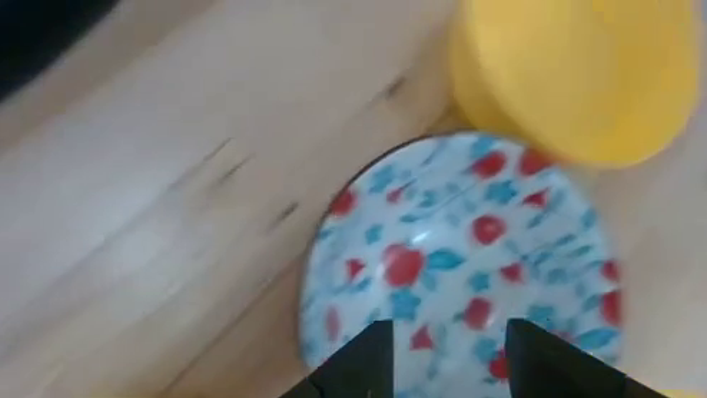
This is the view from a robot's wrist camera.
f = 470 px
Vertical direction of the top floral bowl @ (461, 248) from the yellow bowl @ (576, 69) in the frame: down
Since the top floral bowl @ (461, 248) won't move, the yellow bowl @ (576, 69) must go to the left in the image to meet it.
